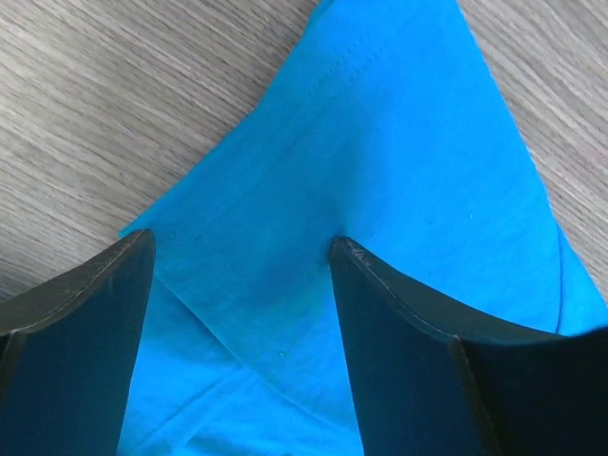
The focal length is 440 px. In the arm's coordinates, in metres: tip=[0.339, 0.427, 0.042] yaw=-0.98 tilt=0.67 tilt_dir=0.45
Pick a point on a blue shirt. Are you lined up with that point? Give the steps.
Blue shirt: at (382, 135)
Spot straight below the gripper: (237, 235)
Offset right in the picture ≈ 0.048 m
Offset up in the picture ≈ 0.036 m
Picture right, in the arm's axes = (cos(yaw), sin(yaw)) = (cos(-0.98), sin(-0.98)) = (0.557, -0.830)
Picture up, in the arm's axes = (-sin(yaw), cos(yaw)) = (0.830, 0.557)
Move = offset right * picture right + offset up * picture up = 0.048 * (0.557, -0.830) + 0.036 * (0.830, 0.557) = (0.057, -0.020) m
Target = tip + move = (0.339, 0.427) + (0.057, -0.020) = (0.396, 0.407) m
Distance to move = sqrt(0.057^2 + (-0.020)^2) = 0.060 m
Lined up (within 0.02 m)? 0.060 >= 0.02, so no
